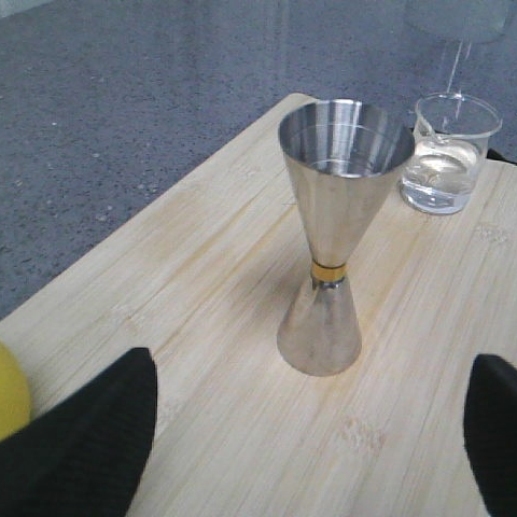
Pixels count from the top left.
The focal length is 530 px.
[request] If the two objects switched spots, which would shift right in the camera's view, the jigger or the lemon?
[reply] The lemon.
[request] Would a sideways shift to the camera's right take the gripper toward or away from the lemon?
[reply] Away from.
